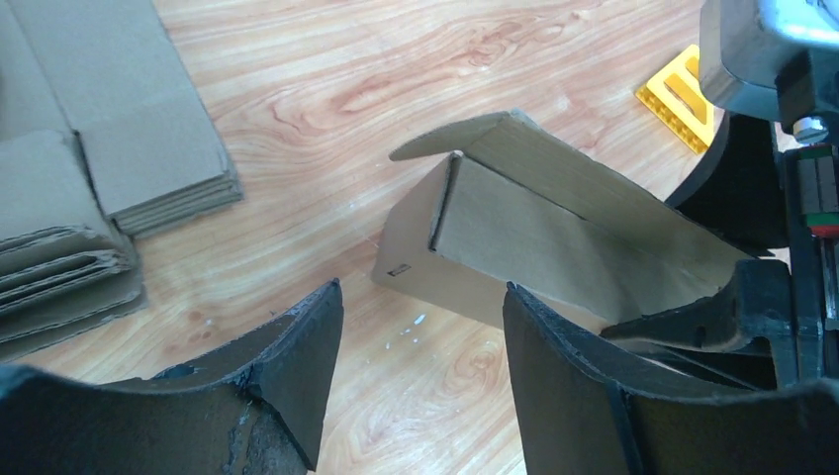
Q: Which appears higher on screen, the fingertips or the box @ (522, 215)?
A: the box @ (522, 215)
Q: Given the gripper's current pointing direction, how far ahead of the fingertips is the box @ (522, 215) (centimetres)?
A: 5.4 cm
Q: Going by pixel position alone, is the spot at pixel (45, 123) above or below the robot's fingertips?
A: above
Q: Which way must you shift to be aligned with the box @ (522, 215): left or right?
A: right
